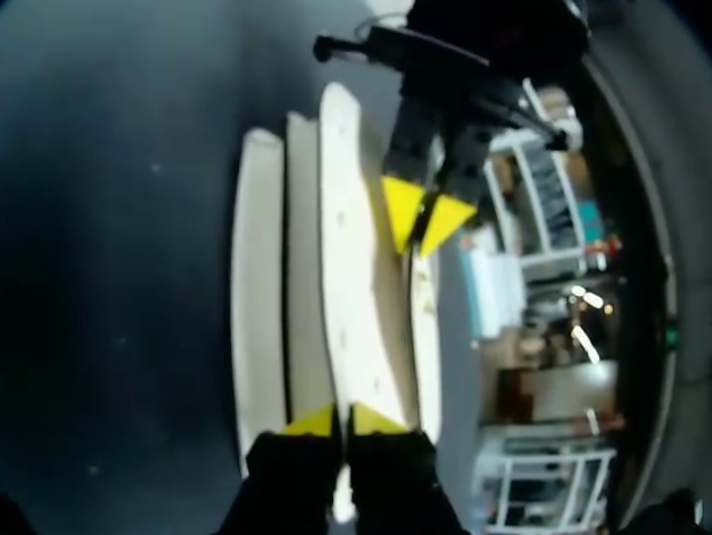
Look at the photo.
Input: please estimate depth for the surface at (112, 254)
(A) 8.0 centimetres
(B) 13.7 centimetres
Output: A
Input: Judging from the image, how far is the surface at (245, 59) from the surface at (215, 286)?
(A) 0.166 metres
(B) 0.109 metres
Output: A
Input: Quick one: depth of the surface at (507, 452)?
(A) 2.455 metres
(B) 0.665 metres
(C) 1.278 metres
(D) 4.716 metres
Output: A
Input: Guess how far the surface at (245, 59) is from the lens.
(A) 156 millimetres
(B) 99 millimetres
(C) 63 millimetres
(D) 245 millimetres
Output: A
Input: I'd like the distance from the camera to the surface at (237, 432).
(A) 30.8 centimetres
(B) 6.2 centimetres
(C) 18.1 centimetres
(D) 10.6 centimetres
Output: D
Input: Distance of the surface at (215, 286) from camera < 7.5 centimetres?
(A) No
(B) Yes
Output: A
